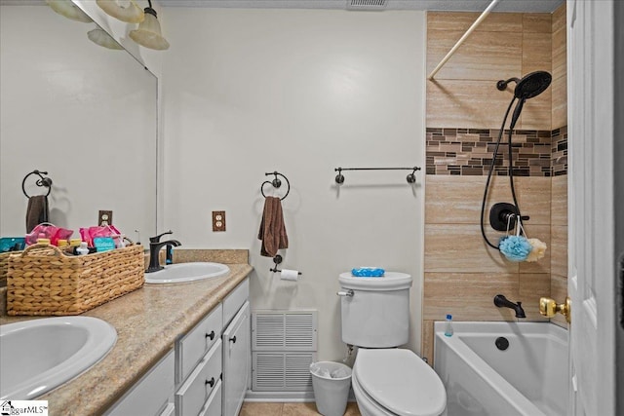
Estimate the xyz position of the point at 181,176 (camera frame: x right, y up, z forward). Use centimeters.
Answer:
(-83, 20, 214)

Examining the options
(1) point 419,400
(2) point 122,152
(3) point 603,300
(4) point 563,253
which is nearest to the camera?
(3) point 603,300

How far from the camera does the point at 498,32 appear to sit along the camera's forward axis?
215cm

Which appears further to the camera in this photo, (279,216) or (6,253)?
(279,216)

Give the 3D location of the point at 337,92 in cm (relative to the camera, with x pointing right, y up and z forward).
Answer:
(16, 74, 214)

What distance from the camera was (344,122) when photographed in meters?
2.14

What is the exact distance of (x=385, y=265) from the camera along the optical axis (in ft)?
7.01

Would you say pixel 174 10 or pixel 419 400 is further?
pixel 174 10

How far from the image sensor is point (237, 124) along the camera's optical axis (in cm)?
214

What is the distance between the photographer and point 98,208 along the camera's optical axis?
1.51m

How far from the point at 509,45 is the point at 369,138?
1.08 meters

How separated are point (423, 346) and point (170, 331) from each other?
1711mm

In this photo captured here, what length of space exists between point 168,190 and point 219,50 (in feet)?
3.12

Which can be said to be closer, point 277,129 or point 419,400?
point 419,400

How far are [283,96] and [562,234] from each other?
1913 mm

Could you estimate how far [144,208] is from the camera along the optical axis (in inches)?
77.0

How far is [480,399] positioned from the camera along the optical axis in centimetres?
149

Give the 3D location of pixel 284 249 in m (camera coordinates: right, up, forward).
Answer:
(-0.18, -0.27, 2.14)

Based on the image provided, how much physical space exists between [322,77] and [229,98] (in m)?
0.60

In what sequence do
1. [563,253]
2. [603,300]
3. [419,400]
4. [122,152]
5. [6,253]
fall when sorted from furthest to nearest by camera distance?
[563,253] → [122,152] → [419,400] → [6,253] → [603,300]

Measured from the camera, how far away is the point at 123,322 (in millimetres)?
942

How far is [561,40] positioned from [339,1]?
54.9 inches

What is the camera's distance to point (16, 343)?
2.72ft
